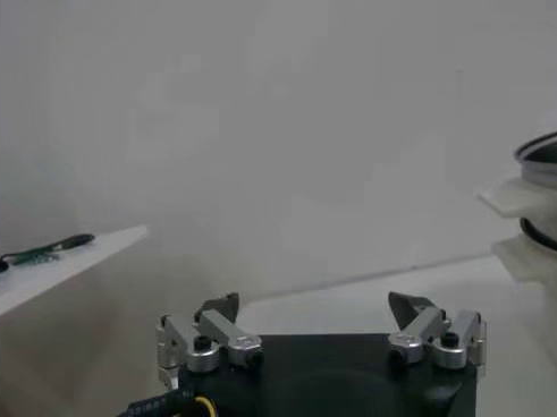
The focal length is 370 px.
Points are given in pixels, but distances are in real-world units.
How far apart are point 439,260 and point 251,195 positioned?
0.37 m

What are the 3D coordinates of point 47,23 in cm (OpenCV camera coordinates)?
(-43.1, -34.5, 71.2)

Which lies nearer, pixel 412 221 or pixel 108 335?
pixel 412 221

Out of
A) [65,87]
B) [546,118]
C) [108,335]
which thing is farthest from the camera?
[108,335]

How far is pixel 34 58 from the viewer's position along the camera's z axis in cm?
73.3

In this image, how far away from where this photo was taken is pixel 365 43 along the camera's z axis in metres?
0.61

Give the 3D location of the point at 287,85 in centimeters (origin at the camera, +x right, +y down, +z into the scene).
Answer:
(1.7, -21.4, 65.1)

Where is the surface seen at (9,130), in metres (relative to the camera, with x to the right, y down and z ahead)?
(-0.548, -0.158, 0.780)

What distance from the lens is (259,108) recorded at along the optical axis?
0.67m

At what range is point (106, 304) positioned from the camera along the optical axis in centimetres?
83.7

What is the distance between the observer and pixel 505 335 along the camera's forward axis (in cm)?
43.5

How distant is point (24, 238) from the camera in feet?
2.74

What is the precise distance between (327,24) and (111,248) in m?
0.49

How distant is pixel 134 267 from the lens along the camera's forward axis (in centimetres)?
80.1

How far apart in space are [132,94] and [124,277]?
37.9 cm

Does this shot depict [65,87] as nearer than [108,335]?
Yes

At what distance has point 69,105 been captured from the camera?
2.433 ft

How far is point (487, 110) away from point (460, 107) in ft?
0.14

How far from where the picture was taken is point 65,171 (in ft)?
2.55

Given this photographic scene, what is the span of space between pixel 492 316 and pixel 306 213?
0.35m

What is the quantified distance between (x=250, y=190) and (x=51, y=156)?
0.42m

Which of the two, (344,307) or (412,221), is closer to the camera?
(344,307)

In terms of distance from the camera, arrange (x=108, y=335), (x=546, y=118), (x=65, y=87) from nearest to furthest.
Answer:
(x=546, y=118)
(x=65, y=87)
(x=108, y=335)
